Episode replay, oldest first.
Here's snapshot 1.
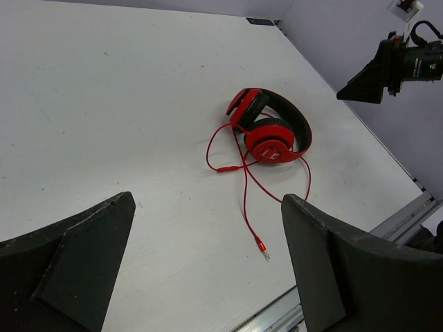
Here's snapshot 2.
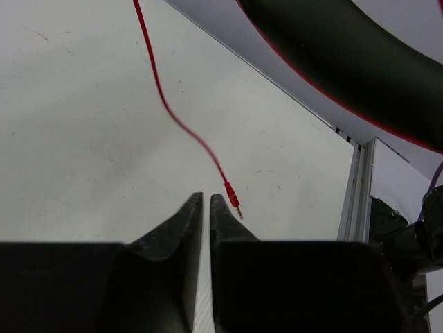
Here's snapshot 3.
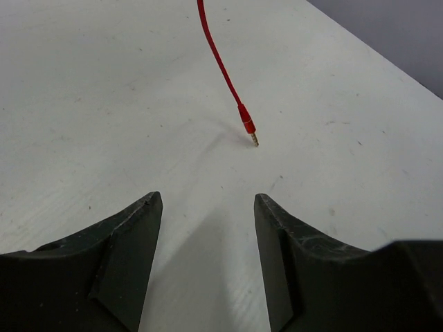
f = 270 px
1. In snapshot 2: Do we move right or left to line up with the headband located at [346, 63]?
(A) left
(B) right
B
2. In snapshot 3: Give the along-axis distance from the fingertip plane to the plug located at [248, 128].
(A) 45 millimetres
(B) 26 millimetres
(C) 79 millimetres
C
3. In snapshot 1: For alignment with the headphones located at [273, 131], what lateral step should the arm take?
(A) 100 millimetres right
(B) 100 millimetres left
A
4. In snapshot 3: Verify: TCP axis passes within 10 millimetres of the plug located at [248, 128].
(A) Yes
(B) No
B
